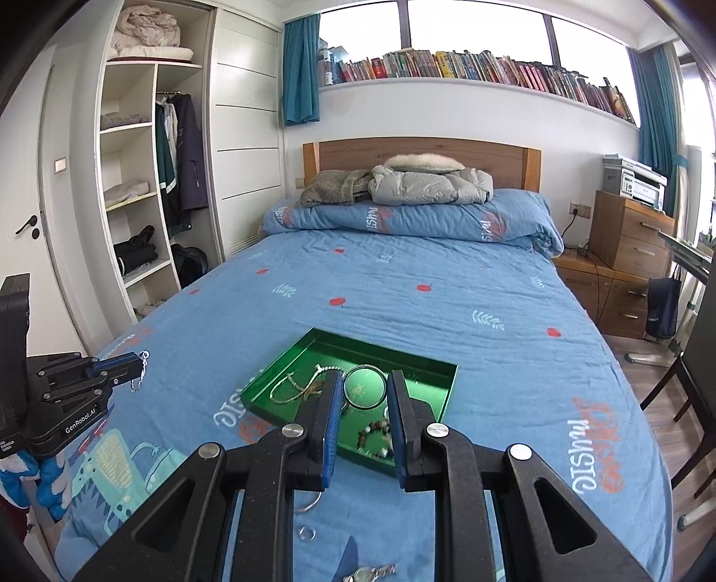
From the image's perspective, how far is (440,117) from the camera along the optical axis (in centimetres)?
139.1

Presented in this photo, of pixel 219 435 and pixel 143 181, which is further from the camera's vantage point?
pixel 143 181

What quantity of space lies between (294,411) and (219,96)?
171.3 centimetres

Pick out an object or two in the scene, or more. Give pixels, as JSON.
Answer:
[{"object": "thin round hoop", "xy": [365, 387]}, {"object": "watch", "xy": [369, 572]}, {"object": "small ring", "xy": [307, 533]}]

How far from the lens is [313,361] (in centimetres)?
51.7

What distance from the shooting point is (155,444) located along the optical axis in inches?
12.73

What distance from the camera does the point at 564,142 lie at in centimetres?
116.7

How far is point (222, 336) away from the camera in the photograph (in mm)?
600

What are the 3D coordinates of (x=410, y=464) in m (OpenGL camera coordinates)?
(0.013, -0.045, -0.069)

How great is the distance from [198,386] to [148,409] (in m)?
0.13

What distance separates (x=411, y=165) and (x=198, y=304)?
3.832ft

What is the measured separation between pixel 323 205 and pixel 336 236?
0.665 ft

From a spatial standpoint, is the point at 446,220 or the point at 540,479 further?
the point at 446,220

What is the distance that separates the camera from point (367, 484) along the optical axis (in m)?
0.30

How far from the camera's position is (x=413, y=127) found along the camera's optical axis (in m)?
1.48

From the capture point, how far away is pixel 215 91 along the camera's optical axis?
41.12 inches

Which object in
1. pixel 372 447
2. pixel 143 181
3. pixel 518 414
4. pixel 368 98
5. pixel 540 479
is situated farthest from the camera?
pixel 368 98

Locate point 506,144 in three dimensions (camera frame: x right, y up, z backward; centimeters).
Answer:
(85.4, 96.8, -129.4)
